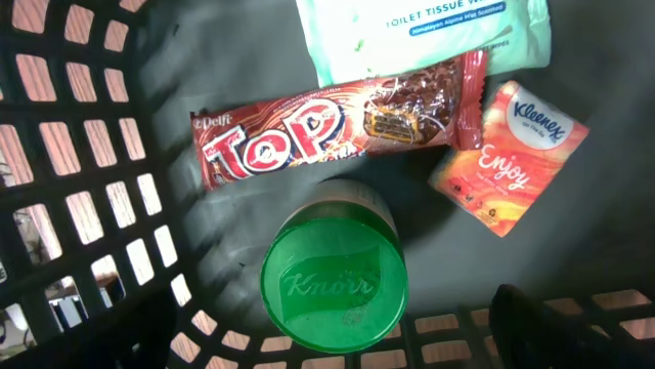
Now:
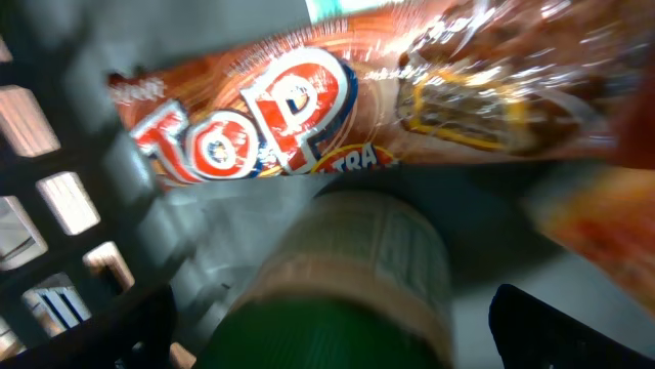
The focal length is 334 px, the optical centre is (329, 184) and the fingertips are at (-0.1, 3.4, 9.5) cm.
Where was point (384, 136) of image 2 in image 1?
[358, 139]
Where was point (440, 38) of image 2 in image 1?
[381, 94]
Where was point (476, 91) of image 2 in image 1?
[398, 116]
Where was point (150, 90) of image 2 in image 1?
[221, 120]
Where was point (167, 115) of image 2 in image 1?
[231, 134]
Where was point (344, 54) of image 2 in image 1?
[338, 101]
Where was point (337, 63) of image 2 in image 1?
[335, 104]
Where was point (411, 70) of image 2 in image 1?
[370, 107]
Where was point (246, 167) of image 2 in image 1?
[281, 160]
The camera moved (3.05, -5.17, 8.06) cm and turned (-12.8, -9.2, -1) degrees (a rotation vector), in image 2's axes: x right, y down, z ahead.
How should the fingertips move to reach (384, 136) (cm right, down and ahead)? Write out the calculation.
Same point in image 1: (358, 139)
Lens distortion: small
With the camera's turn undone = (358, 139) rotated by (12.8, 9.2, 1) degrees = (418, 58)
Disparity in y = 58 − 136 = -78 px
Pixels from centre = 58 − 184 = -126 px
Depth = (focal length × move down − pixels from centre × move ahead) / disparity = (334 × (-5.17) − (-126) × 8.06) / (-78) = (-1726.78 − (-1015.56)) / (-78) = -711.22 / (-78) = 9.1 cm
Right of the camera = (x − centre x) × depth / focal length = (384 − 329) × 9.1 / 334 = 1.5 cm
Down from the camera = (y − centre y) × depth / focal length = (136 − 184) × 9.1 / 334 = -1.3 cm
Offset = (right, down, depth) − fingertips = (1.5, -1.3, 9.1) − (-0.1, 3.4, 9.5) = (1.6, -4.7, -0.4) cm
Would the fingertips close on that exact spot? no
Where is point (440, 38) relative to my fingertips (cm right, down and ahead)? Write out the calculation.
Same point in image 1: (381, 94)
Lens distortion: small
With the camera's turn undone = (381, 94) rotated by (12.8, 9.2, 1) degrees = (448, 3)
Disparity in y = 3 − 38 = -35 px
Pixels from centre = 3 − 184 = -181 px
Depth = (focal length × move down − pixels from centre × move ahead) / disparity = (334 × (-5.17) − (-181) × 8.06) / (-35) = (-1726.78 − (-1458.86)) / (-35) = -267.92 / (-35) = 7.7 cm
Right of the camera = (x − centre x) × depth / focal length = (440 − 329) × 7.7 / 334 = 2.6 cm
Down from the camera = (y − centre y) × depth / focal length = (38 − 184) × 7.7 / 334 = -3.4 cm
Offset = (right, down, depth) − fingertips = (2.6, -3.4, 7.7) − (-0.1, 3.4, 9.5) = (2.7, -6.8, -1.8) cm
Would the fingertips close on that exact spot? no
